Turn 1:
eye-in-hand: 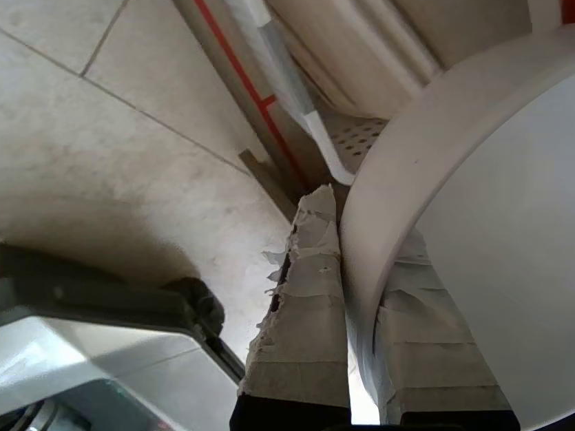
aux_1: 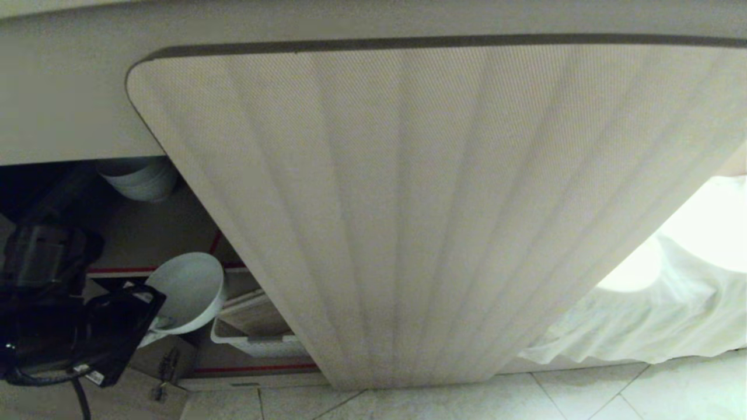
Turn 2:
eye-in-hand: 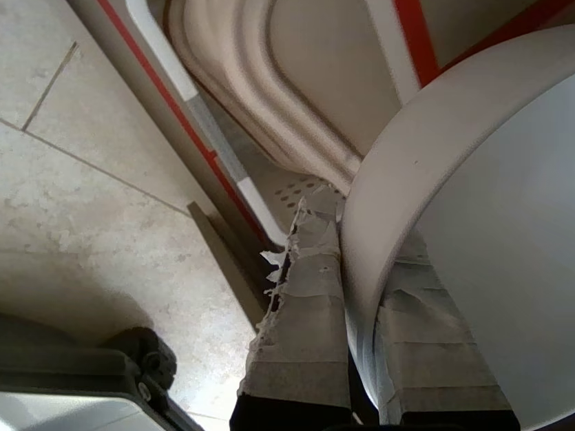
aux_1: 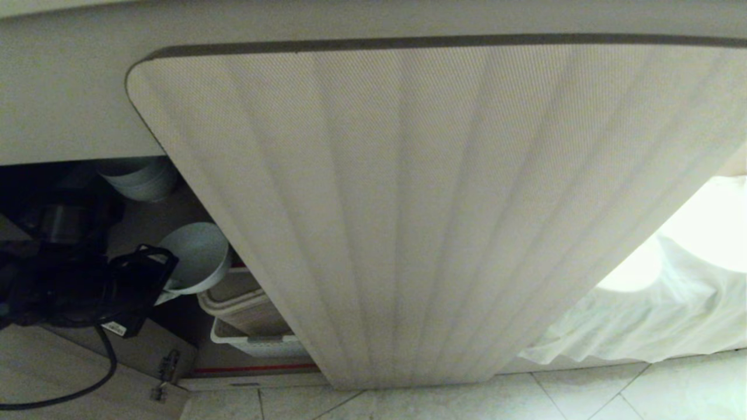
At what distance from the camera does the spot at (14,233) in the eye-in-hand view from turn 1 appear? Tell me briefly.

Estimated at 62.8 centimeters.

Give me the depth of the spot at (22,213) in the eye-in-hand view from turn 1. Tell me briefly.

About 62.0 centimeters from the camera.

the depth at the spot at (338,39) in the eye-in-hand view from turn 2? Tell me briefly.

About 24.0 centimeters from the camera.

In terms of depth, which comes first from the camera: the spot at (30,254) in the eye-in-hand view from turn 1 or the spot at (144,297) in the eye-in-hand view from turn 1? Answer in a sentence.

I'd say the spot at (144,297) in the eye-in-hand view from turn 1.

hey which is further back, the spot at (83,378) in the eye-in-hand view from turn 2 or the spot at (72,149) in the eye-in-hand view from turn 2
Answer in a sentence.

The spot at (72,149) in the eye-in-hand view from turn 2 is further away.

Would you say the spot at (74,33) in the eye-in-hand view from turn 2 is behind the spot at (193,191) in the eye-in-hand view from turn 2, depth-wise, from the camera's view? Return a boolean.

false

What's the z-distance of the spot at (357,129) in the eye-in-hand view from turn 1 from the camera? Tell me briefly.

Somewhere near 44.5 centimeters.

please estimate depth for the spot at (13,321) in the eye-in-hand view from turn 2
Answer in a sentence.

I'd say 59.1 centimeters.

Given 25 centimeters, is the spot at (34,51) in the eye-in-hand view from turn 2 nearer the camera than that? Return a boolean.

false

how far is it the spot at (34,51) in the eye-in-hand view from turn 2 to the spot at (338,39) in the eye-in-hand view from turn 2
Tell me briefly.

About 44.9 centimeters, straight-line.

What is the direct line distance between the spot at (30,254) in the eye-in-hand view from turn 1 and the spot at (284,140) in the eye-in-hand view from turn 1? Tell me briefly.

Around 37.0 centimeters, point to point.

